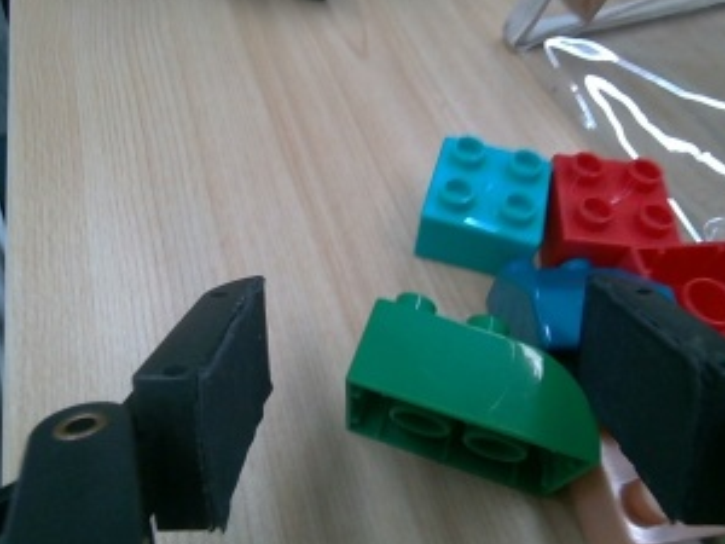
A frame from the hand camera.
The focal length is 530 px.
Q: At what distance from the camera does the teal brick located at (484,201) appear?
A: 5.5 inches
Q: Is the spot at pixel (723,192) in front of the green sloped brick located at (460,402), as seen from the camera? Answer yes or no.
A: no
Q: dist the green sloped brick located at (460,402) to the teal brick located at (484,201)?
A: 2.4 inches
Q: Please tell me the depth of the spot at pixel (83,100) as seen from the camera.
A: 7.2 inches
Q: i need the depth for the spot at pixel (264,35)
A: 8.1 inches
